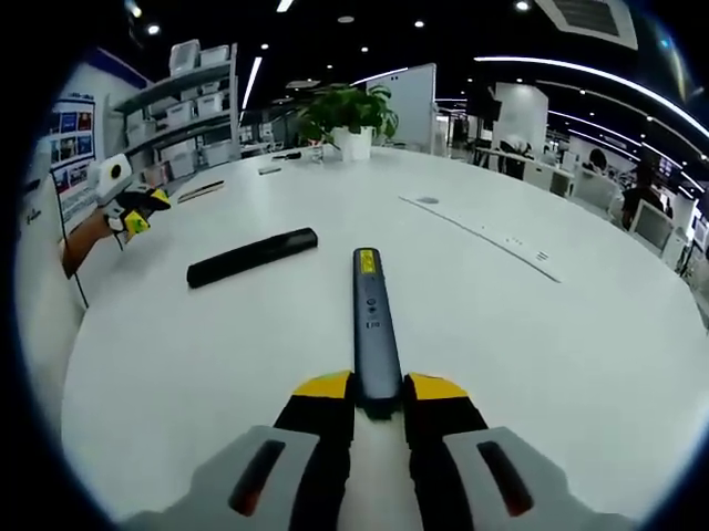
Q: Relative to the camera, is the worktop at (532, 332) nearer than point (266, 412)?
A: no
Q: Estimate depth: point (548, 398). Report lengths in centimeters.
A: 10.0 cm
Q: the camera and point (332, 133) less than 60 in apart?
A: yes
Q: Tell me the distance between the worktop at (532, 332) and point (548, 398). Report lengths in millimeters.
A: 59 mm
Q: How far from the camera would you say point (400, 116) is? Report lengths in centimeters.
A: 139.7 cm
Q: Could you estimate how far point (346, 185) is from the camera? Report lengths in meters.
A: 0.468 m
